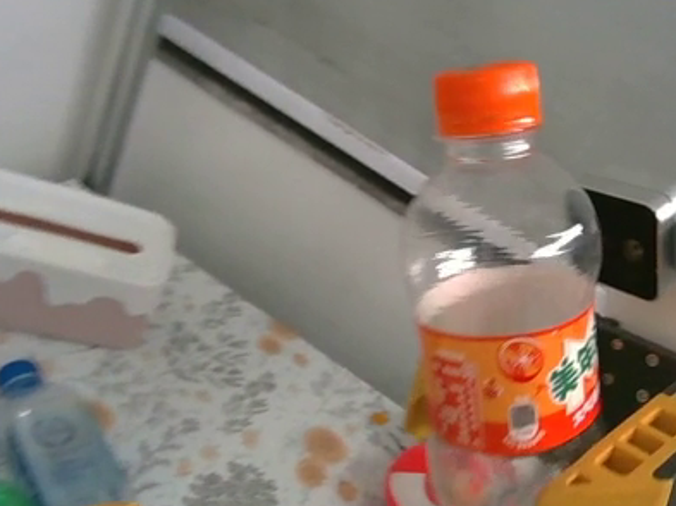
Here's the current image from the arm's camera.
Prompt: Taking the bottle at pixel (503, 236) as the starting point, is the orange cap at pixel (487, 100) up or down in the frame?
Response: Up.

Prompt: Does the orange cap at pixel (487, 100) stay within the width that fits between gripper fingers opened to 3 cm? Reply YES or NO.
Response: YES.

